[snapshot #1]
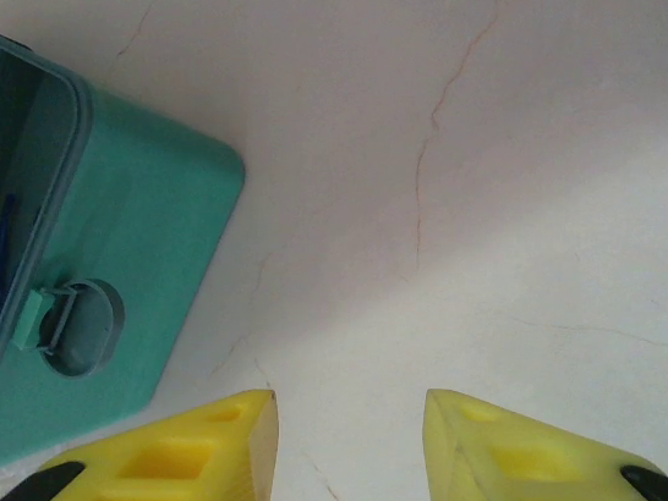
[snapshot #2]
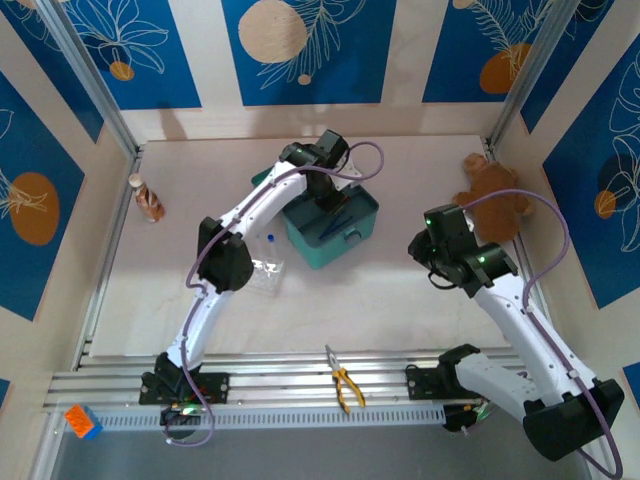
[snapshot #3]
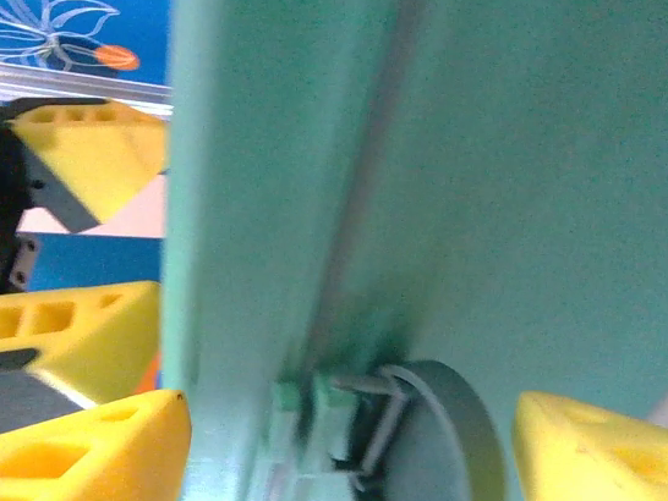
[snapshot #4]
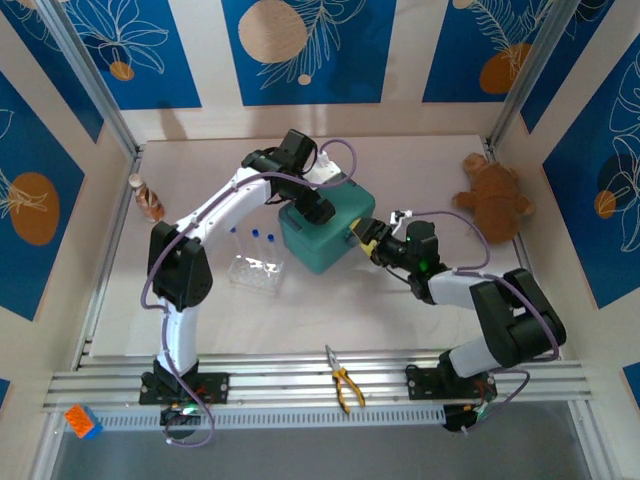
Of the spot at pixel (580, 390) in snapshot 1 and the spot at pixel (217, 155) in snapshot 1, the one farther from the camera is the spot at pixel (217, 155) in snapshot 1.
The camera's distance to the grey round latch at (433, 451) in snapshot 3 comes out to 9.3 cm.
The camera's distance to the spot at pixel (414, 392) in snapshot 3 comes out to 9.6 cm.
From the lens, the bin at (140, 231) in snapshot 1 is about 25.6 cm away.
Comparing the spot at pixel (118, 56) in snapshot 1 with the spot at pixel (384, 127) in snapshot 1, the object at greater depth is the spot at pixel (118, 56) in snapshot 1.
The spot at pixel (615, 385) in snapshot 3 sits 13.5 cm from the camera.
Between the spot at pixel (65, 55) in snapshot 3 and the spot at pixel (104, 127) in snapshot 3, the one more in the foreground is the spot at pixel (104, 127) in snapshot 3.
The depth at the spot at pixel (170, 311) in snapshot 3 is 9.3 cm.
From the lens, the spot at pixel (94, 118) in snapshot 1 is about 20.5 cm away.
